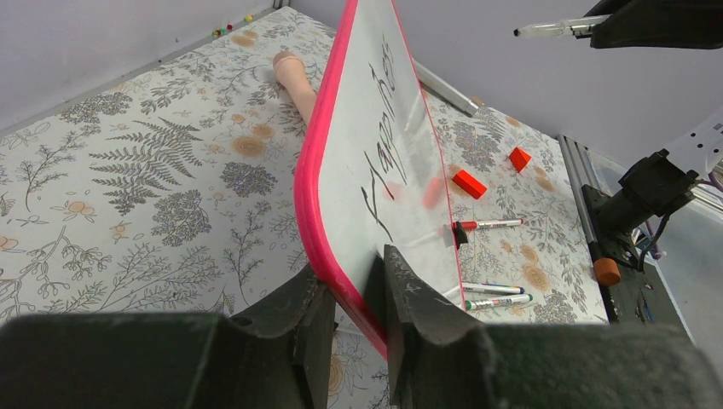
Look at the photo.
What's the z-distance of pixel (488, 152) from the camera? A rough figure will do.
About 69 centimetres
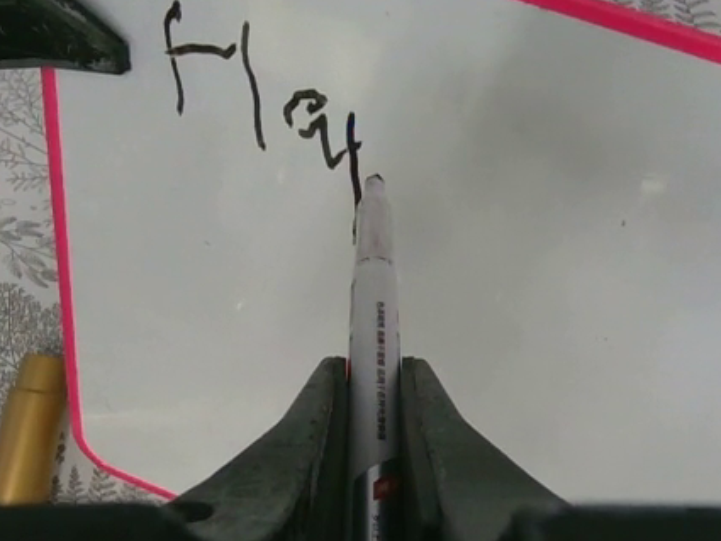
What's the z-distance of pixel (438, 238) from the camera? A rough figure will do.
About 25 centimetres
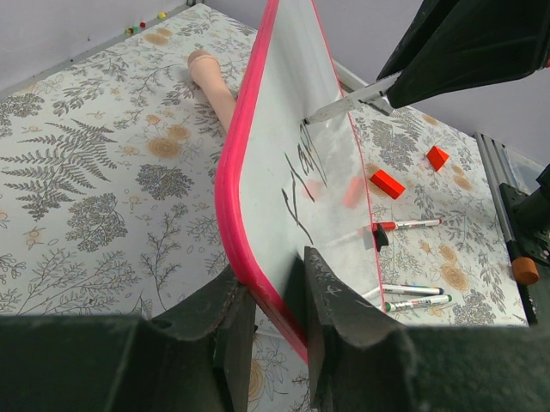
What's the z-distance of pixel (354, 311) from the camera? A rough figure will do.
About 8 centimetres
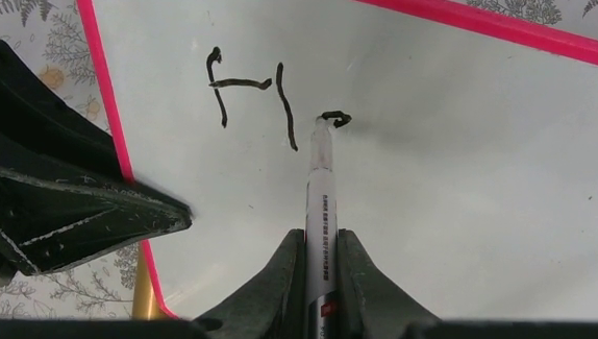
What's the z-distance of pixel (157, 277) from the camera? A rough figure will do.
About 30 centimetres
